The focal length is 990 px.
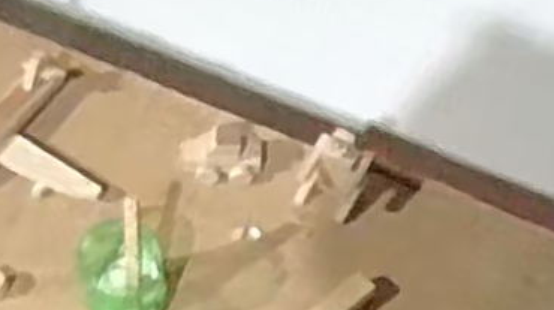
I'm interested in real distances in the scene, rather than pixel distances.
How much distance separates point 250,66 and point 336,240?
0.599 metres

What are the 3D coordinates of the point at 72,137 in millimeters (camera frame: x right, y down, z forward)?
(-165, -15, 799)

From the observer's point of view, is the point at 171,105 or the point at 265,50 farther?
the point at 265,50

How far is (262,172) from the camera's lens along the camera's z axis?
0.776m

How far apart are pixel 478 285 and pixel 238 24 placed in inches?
26.27

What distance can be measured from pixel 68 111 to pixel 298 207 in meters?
0.211

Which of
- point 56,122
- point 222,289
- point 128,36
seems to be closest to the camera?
point 222,289

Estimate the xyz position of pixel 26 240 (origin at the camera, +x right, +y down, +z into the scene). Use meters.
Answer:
(-0.188, 0.064, 0.743)

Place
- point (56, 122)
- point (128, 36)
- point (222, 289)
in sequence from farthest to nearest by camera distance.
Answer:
point (128, 36) > point (56, 122) > point (222, 289)

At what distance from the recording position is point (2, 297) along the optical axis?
2.331ft

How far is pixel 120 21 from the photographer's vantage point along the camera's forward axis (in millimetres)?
1274

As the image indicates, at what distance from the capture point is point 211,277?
0.729 meters

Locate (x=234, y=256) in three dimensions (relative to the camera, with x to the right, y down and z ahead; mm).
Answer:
(-32, 76, 738)

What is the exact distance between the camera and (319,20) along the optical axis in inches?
51.43

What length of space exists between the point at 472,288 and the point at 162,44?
2.162ft

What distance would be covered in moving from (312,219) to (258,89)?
450 mm

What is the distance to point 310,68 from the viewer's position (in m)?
1.332

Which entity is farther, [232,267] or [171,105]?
[171,105]

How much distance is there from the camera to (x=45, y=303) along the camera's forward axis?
2.337 ft

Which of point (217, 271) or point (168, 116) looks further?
point (168, 116)

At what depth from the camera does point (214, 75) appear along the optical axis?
119.3 cm

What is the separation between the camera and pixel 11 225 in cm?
74.7
